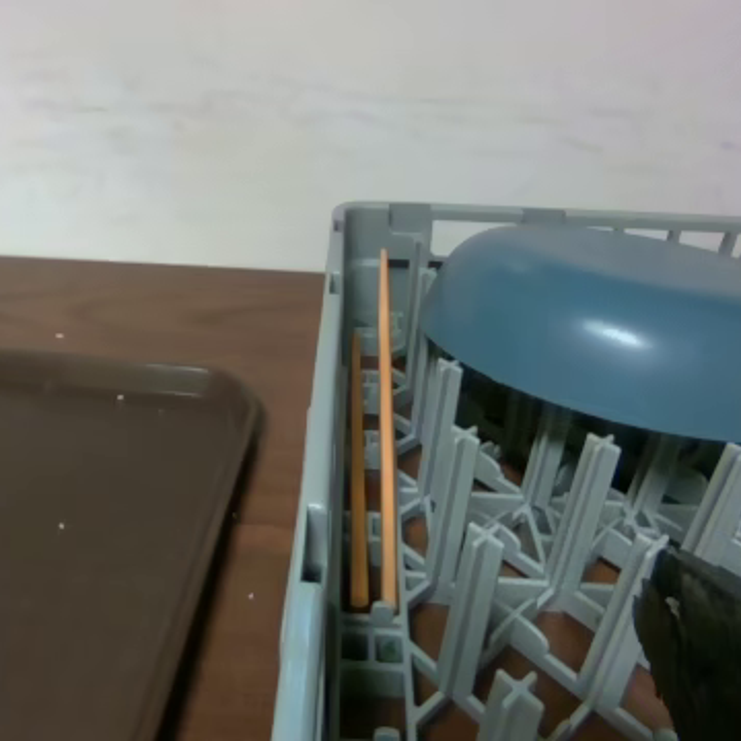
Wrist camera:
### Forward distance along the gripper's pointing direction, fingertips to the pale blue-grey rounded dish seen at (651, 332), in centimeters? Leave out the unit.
17.1

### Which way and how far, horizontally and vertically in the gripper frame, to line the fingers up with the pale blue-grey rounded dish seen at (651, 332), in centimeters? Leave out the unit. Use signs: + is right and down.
(13.6, 2.4)

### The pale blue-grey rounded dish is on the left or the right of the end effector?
right

